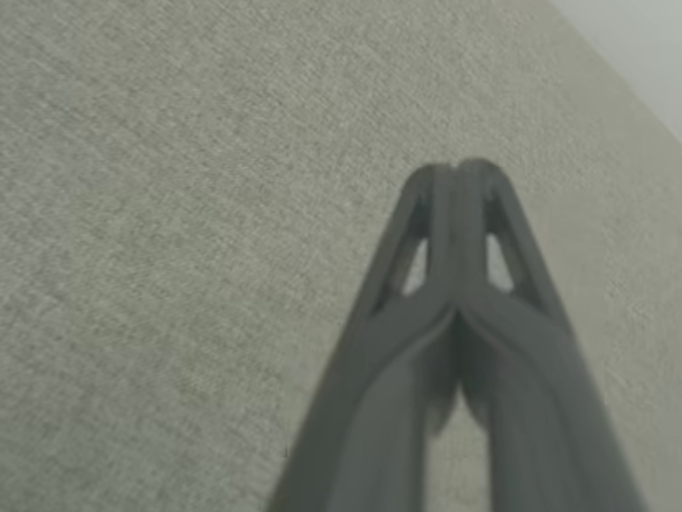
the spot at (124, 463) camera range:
7.2 inches
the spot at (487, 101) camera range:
12.8 inches
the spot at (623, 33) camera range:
25.2 inches
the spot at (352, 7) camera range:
11.3 inches
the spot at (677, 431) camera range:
12.6 inches
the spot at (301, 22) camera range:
10.5 inches
